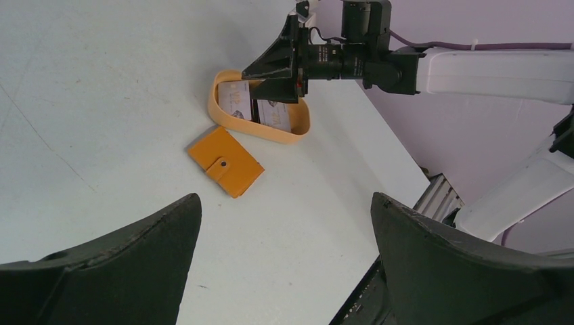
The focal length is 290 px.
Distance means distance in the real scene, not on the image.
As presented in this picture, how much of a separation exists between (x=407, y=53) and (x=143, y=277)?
16.67 inches

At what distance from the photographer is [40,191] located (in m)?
0.334

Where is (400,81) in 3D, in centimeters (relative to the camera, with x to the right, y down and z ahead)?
(16.2, -11.9, 41.9)

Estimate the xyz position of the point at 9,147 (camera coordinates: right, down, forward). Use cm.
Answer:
(-32.5, -1.9, 33.6)

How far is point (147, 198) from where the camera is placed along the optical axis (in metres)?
0.391

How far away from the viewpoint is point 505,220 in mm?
425

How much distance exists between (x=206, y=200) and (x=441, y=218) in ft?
1.922

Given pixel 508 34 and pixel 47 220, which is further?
pixel 508 34

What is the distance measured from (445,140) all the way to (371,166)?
26.0 cm

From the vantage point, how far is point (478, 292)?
0.065 m

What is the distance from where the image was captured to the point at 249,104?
0.505 meters

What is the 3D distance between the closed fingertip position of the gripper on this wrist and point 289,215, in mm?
352

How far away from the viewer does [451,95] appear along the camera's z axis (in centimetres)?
71.2

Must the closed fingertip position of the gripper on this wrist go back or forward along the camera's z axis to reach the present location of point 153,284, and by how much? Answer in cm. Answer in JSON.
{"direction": "back", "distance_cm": 5.3}

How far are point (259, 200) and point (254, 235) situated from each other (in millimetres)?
60

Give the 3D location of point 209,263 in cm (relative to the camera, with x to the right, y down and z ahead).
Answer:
(-10.8, 13.6, 39.7)

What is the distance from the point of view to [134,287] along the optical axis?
0.085 meters

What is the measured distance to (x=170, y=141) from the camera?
0.442 meters

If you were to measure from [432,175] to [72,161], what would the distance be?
32.60 inches

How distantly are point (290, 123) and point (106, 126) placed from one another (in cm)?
30.7

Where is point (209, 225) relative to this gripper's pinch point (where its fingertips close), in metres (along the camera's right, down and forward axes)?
(-0.112, 0.071, 0.269)

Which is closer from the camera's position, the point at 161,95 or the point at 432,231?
the point at 432,231

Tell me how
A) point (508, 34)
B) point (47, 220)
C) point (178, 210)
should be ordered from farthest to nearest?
1. point (508, 34)
2. point (47, 220)
3. point (178, 210)

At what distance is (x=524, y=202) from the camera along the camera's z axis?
1.309 ft

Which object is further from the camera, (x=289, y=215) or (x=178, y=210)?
(x=289, y=215)

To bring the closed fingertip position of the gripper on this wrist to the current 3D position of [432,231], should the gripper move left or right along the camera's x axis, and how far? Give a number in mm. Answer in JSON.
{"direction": "right", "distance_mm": 47}

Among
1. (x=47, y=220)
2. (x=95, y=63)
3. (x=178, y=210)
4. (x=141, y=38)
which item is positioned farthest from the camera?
(x=141, y=38)
